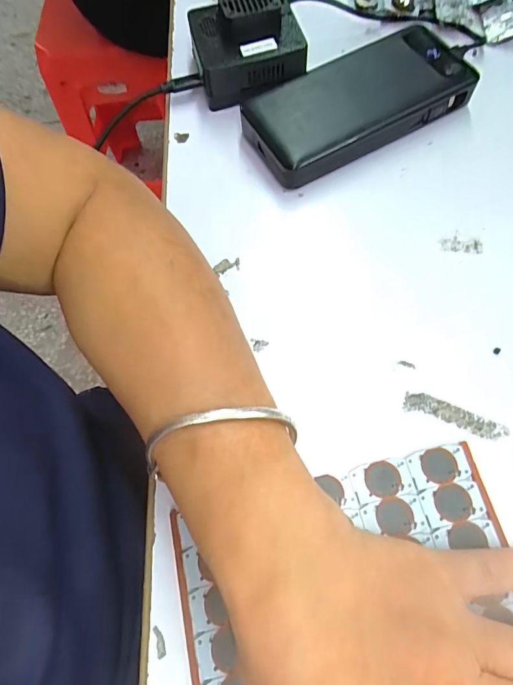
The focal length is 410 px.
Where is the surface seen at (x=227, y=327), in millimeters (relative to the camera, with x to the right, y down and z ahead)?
(-14, -7, 198)

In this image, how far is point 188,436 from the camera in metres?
0.17

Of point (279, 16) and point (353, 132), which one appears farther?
point (279, 16)

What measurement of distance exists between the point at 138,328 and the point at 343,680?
0.15 meters

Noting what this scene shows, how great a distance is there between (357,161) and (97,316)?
8.41 inches

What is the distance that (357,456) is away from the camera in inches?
8.52

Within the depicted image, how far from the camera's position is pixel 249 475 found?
0.16 m

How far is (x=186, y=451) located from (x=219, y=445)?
0.046 feet

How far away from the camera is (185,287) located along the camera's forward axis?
196 millimetres

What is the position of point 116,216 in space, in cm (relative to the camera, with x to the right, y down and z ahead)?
(-6.9, -6.2, 20.2)

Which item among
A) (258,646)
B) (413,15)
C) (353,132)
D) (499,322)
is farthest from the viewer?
(413,15)

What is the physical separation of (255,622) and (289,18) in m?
0.39

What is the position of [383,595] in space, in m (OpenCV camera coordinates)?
(0.048, 0.096, 0.155)

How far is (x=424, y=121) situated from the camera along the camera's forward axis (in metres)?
0.29

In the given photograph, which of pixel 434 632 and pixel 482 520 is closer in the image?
pixel 434 632

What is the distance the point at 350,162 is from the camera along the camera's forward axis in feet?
0.96

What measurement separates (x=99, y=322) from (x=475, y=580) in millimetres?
203

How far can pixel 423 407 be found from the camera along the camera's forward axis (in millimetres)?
227

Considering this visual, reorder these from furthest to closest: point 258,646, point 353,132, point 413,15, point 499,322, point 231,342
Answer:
1. point 413,15
2. point 353,132
3. point 499,322
4. point 231,342
5. point 258,646

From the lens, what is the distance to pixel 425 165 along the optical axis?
0.29 m

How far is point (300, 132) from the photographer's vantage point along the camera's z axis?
0.28m

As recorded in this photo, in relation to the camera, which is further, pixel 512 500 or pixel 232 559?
pixel 512 500

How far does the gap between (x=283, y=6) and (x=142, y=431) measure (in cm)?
33.5
